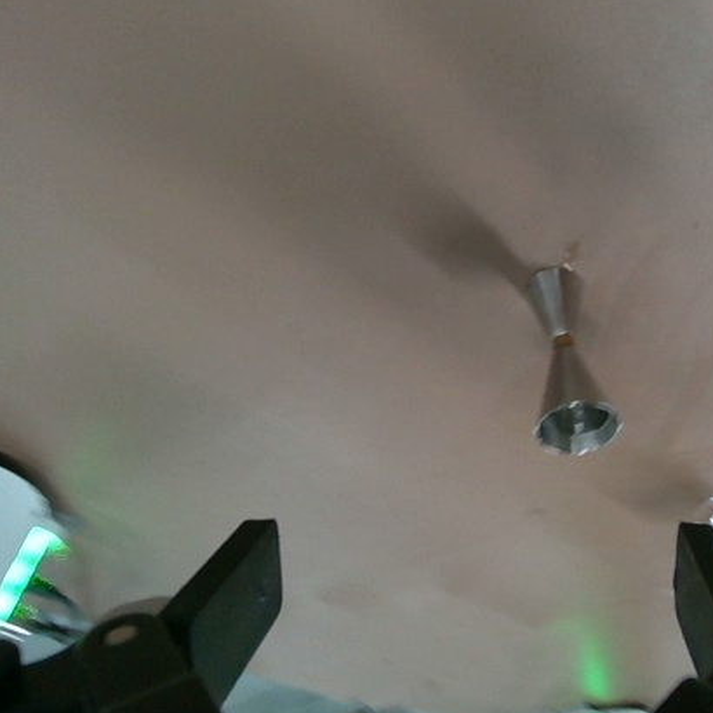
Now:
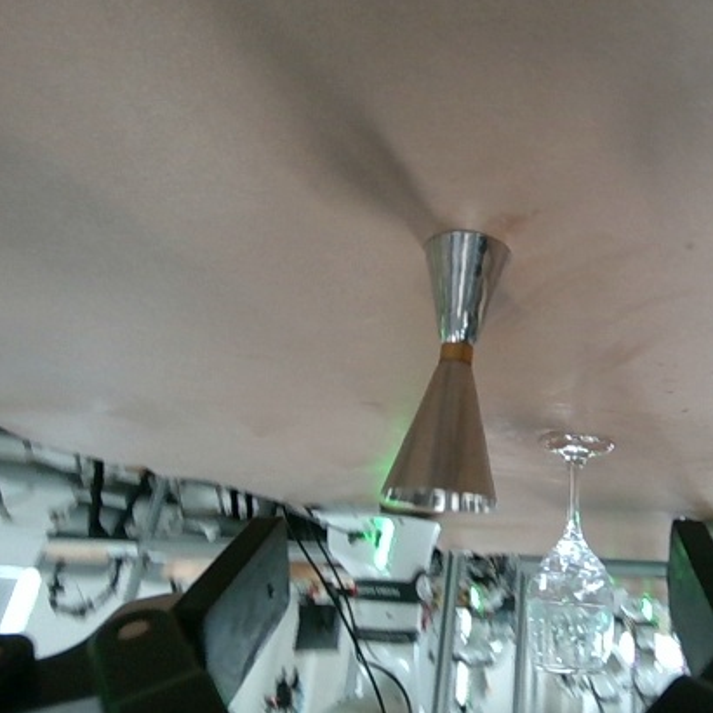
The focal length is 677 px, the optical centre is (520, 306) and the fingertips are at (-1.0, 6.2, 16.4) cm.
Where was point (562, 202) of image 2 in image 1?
[596, 219]
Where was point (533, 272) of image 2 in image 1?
[603, 293]
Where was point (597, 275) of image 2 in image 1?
[647, 279]
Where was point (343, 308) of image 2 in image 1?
[486, 388]
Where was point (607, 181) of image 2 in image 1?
[616, 191]
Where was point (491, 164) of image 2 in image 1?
[541, 205]
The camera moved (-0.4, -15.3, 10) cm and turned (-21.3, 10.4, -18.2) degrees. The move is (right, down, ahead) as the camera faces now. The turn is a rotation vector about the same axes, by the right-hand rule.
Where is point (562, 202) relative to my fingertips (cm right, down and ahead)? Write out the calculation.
Match in image 1: (596, 219)
Lens distortion: small
Corrected for the turn = (596, 219) rotated by (21.3, -10.4, 18.2) degrees = (544, -45)
Disparity in y = -45 − 202 = -247 px
Pixels from centre = -45 − 306 = -351 px
Depth = (focal length × move down − pixels from centre × move ahead) ÷ disparity = (677 × (-15.3) − (-351) × 10) ÷ (-247) = (-10358.1 − (-3510)) ÷ (-247) = -6848.1 ÷ (-247) = 27.7 cm
Right of the camera = (x − centre x) × depth ÷ focal length = (562 − 520) × 27.7 ÷ 677 = 1.7 cm
Down from the camera = (y − centre y) × depth ÷ focal length = (202 − 306) × 27.7 ÷ 677 = -4.3 cm
Offset = (right, down, depth) − fingertips = (1.7, -4.3, 27.7) − (-1.0, 6.2, 16.4) = (2.7, -10.5, 11.3) cm
If I closed now, would that point be between the fingertips? no
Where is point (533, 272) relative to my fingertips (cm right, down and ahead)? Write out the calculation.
Match in image 1: (603, 293)
Lens distortion: small
Corrected for the turn = (603, 293) rotated by (21.3, -10.4, 18.2) degrees = (524, 41)
Disparity in y = 41 − 272 = -231 px
Pixels from centre = 41 − 306 = -265 px
Depth = (focal length × move down − pixels from centre × move ahead) ÷ disparity = (677 × (-15.3) − (-265) × 10) ÷ (-231) = (-10358.1 − (-2650)) ÷ (-231) = -7708.1 ÷ (-231) = 33.4 cm
Right of the camera = (x − centre x) × depth ÷ focal length = (533 − 520) × 33.4 ÷ 677 = 0.6 cm
Down from the camera = (y − centre y) × depth ÷ focal length = (272 − 306) × 33.4 ÷ 677 = -1.7 cm
Offset = (right, down, depth) − fingertips = (0.6, -1.7, 33.4) − (-1.0, 6.2, 16.4) = (1.6, -7.9, 17.0) cm
If I closed now, would that point be between the fingertips? no
